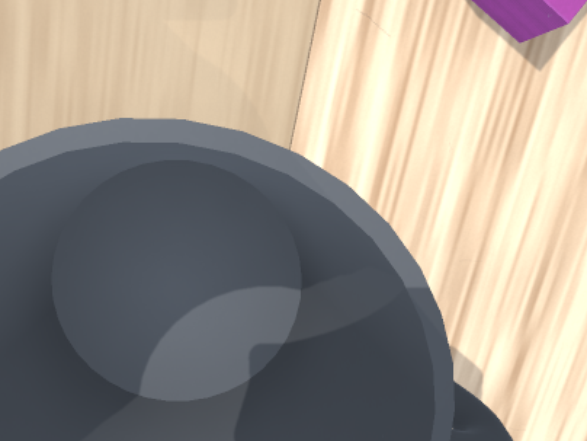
**Question:** Seen from the camera, which is farther off, point column 504, row 171 or the mug at column 156, row 390? Reply in plain English.
**Answer:** My answer is point column 504, row 171.

**Question:** I want the one farther from the camera, point column 520, row 287 or point column 294, row 5. Reply in plain English.
**Answer:** My answer is point column 520, row 287.

**Question:** Guess how far point column 552, row 147 is from the lens. Reply in plain English.
**Answer:** Point column 552, row 147 sits about 16.1 centimeters away.

**Question:** How far from the camera would you say point column 143, row 437 is? Reply in plain English.
**Answer:** 11.1 centimeters or so.

